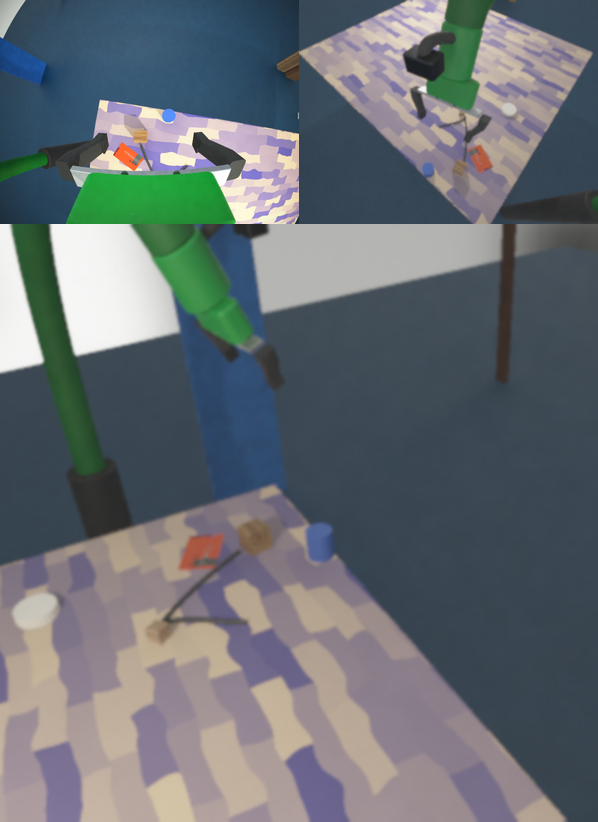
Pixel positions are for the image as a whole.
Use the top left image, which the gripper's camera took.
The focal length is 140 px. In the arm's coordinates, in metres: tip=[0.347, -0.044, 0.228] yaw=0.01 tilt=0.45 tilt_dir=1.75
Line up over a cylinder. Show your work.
Cylinder: pixel (168, 115)
Spot straight below the gripper: (158, 131)
Offset right in the image ≈ 0.031 m
Offset up in the image ≈ 0.044 m
Image right, in the arm's axes = (cos(yaw), sin(yaw)) = (cos(0.01), sin(0.01)) = (1.000, 0.010)
Image up, in the arm's axes = (-sin(yaw), cos(yaw)) = (-0.010, 1.000)
Move = offset right · image right + offset up · image up = 0.031 · (1.000, 0.010) + 0.044 · (-0.010, 1.000) = (0.031, 0.044) m
Goal = tip + move = (0.347, -0.044) + (0.031, 0.044) = (0.378, 0.000) m
Length of the move = √(0.031² + 0.044²) = 0.054 m
Lined up before the move (within 0.02 m)? 0.054 ≥ 0.02, so no
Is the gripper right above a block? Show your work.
Block: pixel (140, 136)
Spot straight below the gripper: (158, 131)
Offset right in the image ≈ -0.048 m
Offset up in the image ≈ -0.015 m
Image right, in the arm's axes = (cos(yaw), sin(yaw)) = (cos(0.01), sin(0.01)) = (1.000, 0.010)
Image up, in the arm's axes = (-sin(yaw), cos(yaw)) = (-0.010, 1.000)
Move = offset right · image right + offset up · image up = -0.048 · (1.000, 0.010) + (-0.015) · (-0.010, 1.000) = (-0.048, -0.015) m
Goal = tip + move = (0.347, -0.044) + (-0.048, -0.015) = (0.299, -0.059) m
Length of the move = √((-0.048)² + (-0.015)²) = 0.050 m
Lined up (within 0.02 m)? 0.050 ≥ 0.02, so no
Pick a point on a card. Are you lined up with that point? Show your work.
Card: pixel (128, 157)
Spot straight below the gripper: (158, 131)
Offset right in the image ≈ -0.093 m
Offset up in the image ≈ -0.082 m
Image right, in the arm's axes = (cos(yaw), sin(yaw)) = (cos(0.01), sin(0.01)) = (1.000, 0.010)
Image up, in the arm's axes = (-sin(yaw), cos(yaw)) = (-0.010, 1.000)
Move = offset right · image right + offset up · image up = -0.093 · (1.000, 0.010) + (-0.082) · (-0.010, 1.000) = (-0.092, -0.083) m
Goal = tip + move = (0.347, -0.044) + (-0.092, -0.083) = (0.255, -0.127) m
Length of the move = √((-0.092)² + (-0.083)²) = 0.124 m
Lined up (within 0.02 m)? 0.124 ≥ 0.02, so no
